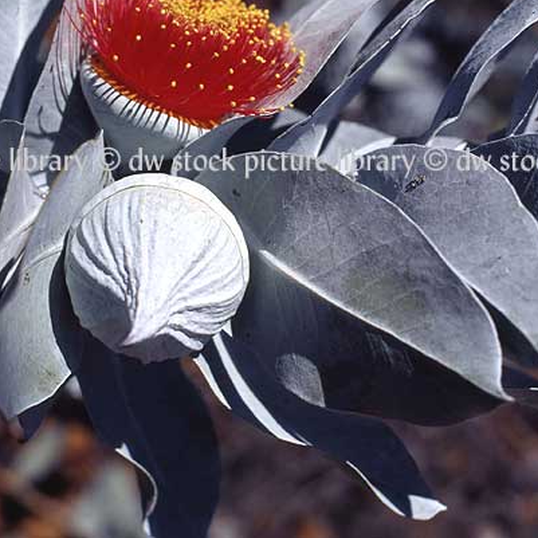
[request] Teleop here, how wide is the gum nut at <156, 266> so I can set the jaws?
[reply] roughly 4.3 cm
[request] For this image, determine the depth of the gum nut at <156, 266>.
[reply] roughly 32.1 cm
